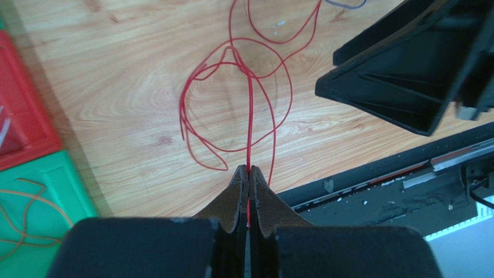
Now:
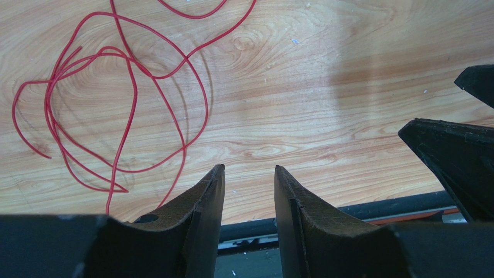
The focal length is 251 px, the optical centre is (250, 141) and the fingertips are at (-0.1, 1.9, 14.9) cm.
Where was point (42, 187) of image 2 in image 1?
[160, 173]
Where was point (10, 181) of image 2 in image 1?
[137, 170]
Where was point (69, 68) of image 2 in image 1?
[201, 74]
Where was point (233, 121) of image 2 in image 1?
[300, 107]
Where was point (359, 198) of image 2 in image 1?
[380, 154]
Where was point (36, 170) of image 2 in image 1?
[158, 159]
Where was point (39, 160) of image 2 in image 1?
[163, 149]
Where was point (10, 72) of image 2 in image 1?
[156, 84]
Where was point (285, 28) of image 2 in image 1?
[329, 47]
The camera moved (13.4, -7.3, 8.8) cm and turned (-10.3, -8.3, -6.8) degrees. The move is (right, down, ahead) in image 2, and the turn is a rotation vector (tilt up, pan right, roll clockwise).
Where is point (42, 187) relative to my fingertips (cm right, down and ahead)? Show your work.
Match in image 1: (160, 173)
Lens distortion: small
With the camera's turn undone = (160, 173) rotated by (10.3, 8.3, 6.8) degrees = (199, 119)
Parallax in x = 199 - 42 = 157 px
Pixels from centre = 199 - 250 = -51 px
Depth = (focal length * move right - pixels from centre * move ahead) / parallax = (251 * 13.4 - (-51) * 8.8) / 157 = (3363.4 - (-448.8)) / 157 = 3812.2 / 157 = 24.3 cm
Right of the camera ~ -20.4 cm
Down from the camera ~ 4.6 cm
From the fingertips = (right, down, depth) - fingertips = (-20.4, 4.6, 24.3) - (-0.1, 1.9, 14.9) = (-20.3, 2.7, 9.4) cm
Would closing now pinch that exact spot? no
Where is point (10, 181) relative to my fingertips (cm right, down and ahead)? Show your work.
Match in image 1: (137, 170)
Lens distortion: small
With the camera's turn undone = (137, 170) rotated by (10.3, 8.3, 6.8) degrees = (178, 114)
Parallax in x = 178 - 10 = 168 px
Pixels from centre = 178 - 250 = -72 px
Depth = (focal length * move right - pixels from centre * move ahead) / parallax = (251 * 13.4 - (-72) * 8.8) / 168 = (3363.4 - (-633.6)) / 168 = 3997 / 168 = 23.8 cm
Right of the camera ~ -23.0 cm
Down from the camera ~ 3.8 cm
From the fingertips = (right, down, depth) - fingertips = (-23.0, 3.8, 23.8) - (-0.1, 1.9, 14.9) = (-22.9, 1.9, 8.9) cm
Would closing now pinch that exact spot? no
